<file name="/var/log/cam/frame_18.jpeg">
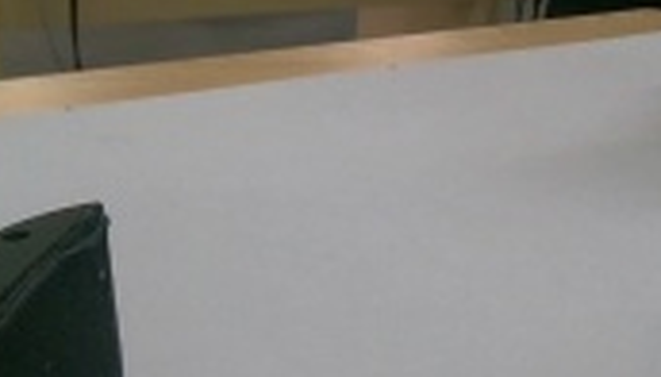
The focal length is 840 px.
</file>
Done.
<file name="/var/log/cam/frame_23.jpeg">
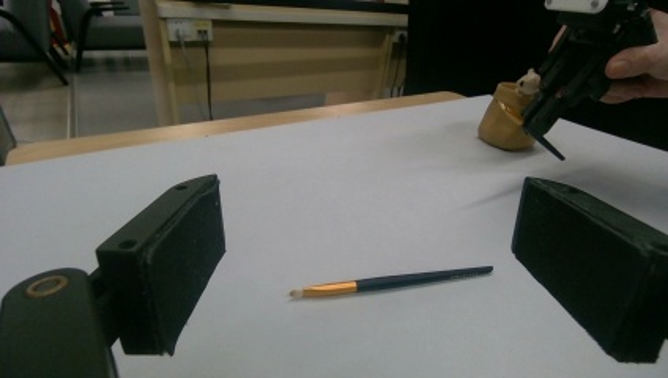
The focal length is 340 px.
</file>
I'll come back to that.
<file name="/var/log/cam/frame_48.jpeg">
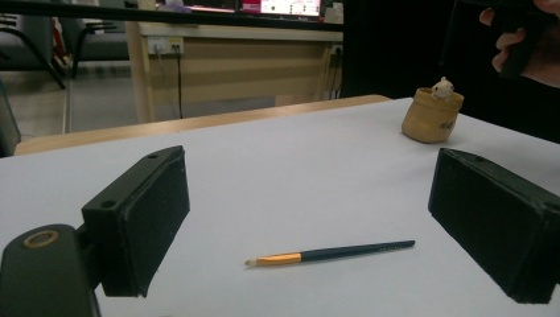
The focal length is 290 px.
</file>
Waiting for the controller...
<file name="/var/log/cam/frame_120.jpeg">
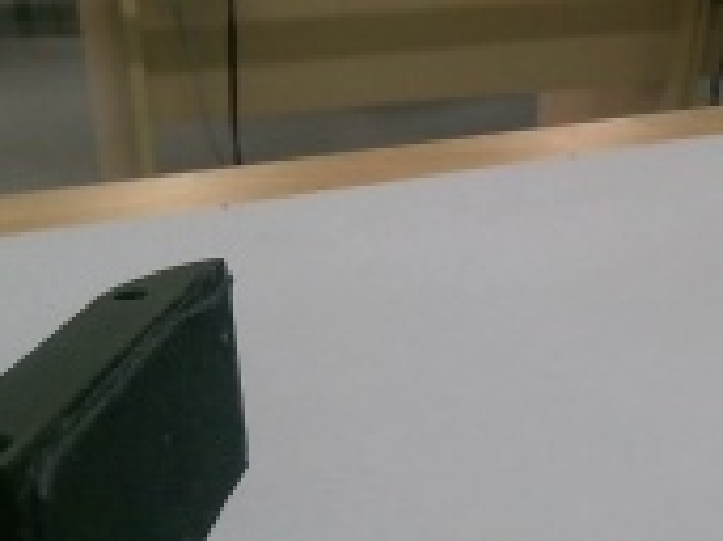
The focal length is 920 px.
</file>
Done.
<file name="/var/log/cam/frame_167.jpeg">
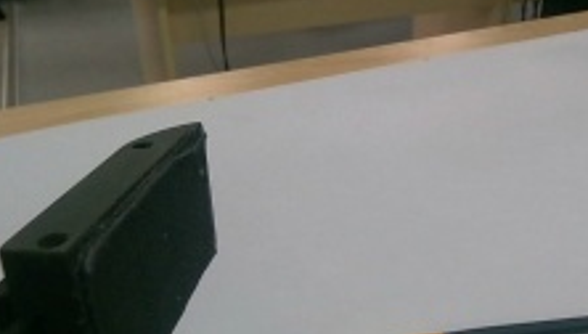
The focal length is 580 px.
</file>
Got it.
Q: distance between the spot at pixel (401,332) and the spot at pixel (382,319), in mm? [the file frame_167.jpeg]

11 mm

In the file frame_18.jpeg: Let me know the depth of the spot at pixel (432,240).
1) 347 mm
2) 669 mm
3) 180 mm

1) 347 mm

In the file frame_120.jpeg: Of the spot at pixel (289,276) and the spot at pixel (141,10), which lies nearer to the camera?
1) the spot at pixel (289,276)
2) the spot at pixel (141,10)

1) the spot at pixel (289,276)

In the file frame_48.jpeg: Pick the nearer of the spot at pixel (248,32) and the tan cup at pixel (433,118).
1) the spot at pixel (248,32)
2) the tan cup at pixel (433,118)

2) the tan cup at pixel (433,118)

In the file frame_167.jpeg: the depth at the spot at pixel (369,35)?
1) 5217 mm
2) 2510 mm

2) 2510 mm

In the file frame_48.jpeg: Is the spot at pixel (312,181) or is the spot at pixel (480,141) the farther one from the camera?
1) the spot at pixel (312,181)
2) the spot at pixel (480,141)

2) the spot at pixel (480,141)

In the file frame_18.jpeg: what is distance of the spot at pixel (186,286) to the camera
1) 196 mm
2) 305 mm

2) 305 mm

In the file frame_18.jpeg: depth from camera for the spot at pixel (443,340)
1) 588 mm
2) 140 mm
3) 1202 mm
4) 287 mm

4) 287 mm

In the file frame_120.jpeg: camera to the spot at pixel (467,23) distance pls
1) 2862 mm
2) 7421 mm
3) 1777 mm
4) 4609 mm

3) 1777 mm

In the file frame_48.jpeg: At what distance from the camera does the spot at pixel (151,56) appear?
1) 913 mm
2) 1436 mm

2) 1436 mm

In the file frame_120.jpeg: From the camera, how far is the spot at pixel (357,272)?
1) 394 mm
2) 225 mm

1) 394 mm

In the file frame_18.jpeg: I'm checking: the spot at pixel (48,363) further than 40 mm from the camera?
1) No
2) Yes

2) Yes

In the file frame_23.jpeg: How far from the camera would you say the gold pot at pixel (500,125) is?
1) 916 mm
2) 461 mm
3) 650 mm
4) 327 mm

2) 461 mm

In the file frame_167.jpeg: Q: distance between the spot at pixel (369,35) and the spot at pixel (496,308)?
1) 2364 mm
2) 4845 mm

1) 2364 mm

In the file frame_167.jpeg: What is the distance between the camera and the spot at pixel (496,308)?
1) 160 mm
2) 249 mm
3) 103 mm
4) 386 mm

2) 249 mm

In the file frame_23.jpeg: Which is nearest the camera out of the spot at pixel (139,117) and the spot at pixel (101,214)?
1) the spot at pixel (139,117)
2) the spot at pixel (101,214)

2) the spot at pixel (101,214)

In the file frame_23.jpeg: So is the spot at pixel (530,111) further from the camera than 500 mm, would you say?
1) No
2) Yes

1) No

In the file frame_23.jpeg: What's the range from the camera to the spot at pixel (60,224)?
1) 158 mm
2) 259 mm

2) 259 mm

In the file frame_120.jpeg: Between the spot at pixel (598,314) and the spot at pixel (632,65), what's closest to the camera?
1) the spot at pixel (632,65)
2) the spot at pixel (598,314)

2) the spot at pixel (598,314)

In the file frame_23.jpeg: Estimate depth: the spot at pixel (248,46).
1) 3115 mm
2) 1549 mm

2) 1549 mm

